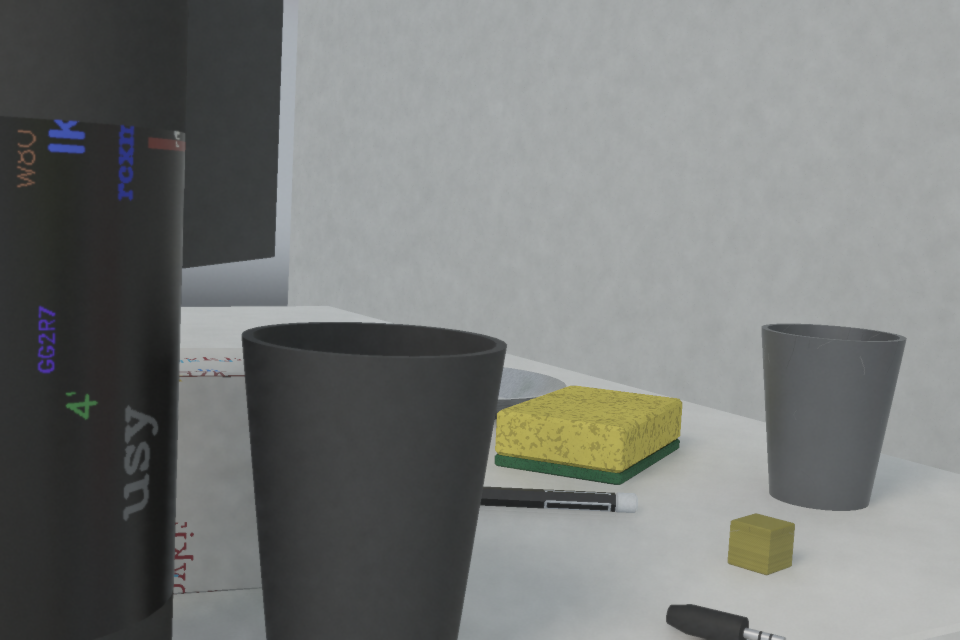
nearer the camera? the cube at (x=761, y=543) or the sponge at (x=588, y=433) cube
whether pixel (x=164, y=401) is farther from the viewer than pixel (x=858, y=401)
Return a boolean. False
Determine the distance from the cup at (x=827, y=411) to the pencil at (x=559, y=499). Give it in meters. Leave out the unit. 0.135
How far away does the cup at (x=827, y=411) sit from the point where this was shot? Give it in meters. Leave out the unit. 0.569
